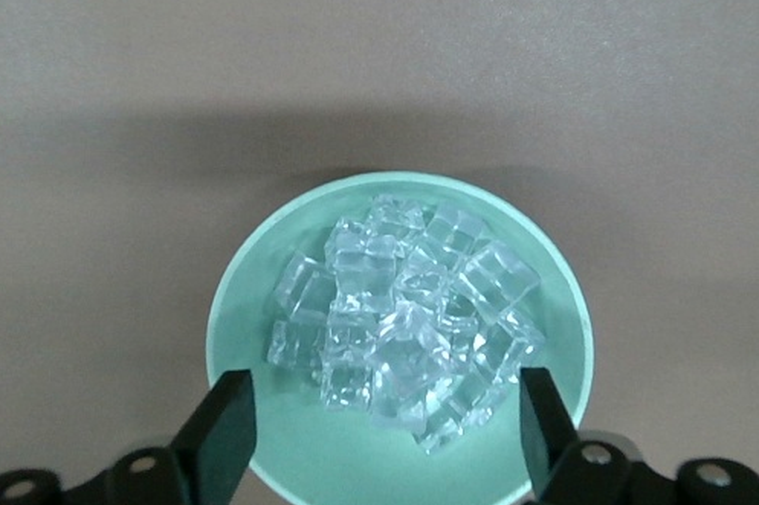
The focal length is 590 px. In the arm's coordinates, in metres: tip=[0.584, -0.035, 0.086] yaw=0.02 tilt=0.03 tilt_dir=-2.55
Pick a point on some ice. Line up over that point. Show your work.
Ice: pixel (402, 318)
Where the gripper would land: (401, 299)
Offset right in the picture ≈ 0.001 m
Offset up in the picture ≈ -0.008 m
Picture right, in the arm's axes = (cos(yaw), sin(yaw)) = (cos(0.02), sin(0.02)) = (1.000, 0.020)
Picture up, in the arm's axes = (-sin(yaw), cos(yaw)) = (-0.020, 1.000)
Move = offset right × picture right + offset up × picture up = 0.001 × (1.000, 0.020) + (-0.008) × (-0.020, 1.000) = (0.001, -0.008) m
Target = tip + move = (0.584, -0.035) + (0.001, -0.008) = (0.585, -0.043) m
Distance to move = √(0.001² + (-0.008)²) = 0.008 m
Lined up already (within 0.02 m)? 0.008 < 0.02, so yes
